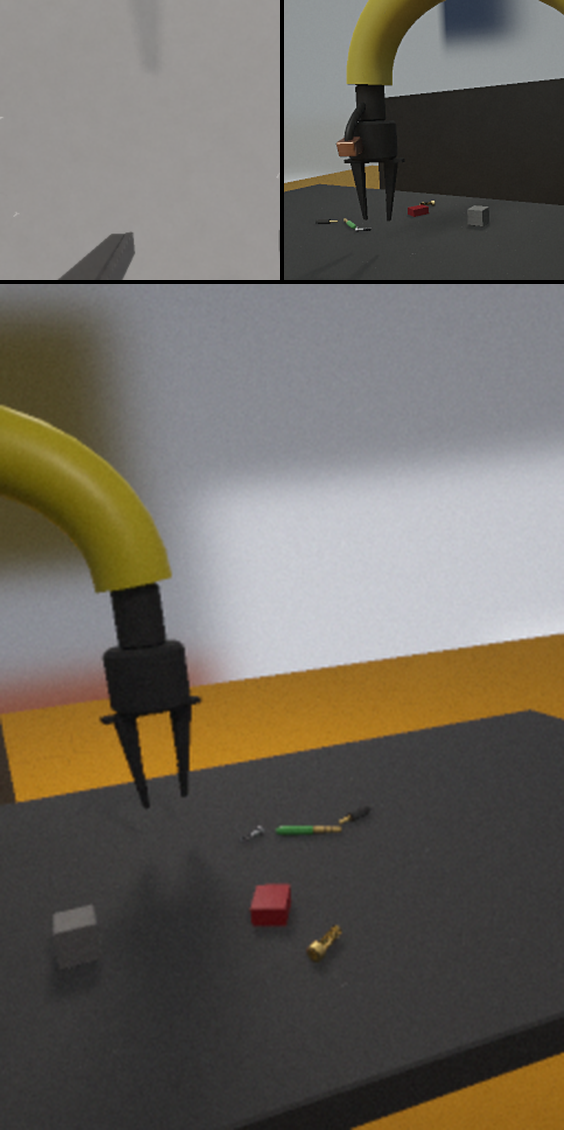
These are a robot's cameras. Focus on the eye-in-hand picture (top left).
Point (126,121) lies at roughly 17 centimetres from the camera.
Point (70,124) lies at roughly 17 centimetres from the camera.
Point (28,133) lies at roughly 17 centimetres from the camera.
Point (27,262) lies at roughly 19 centimetres from the camera.
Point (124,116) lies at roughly 17 centimetres from the camera.
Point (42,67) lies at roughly 17 centimetres from the camera.
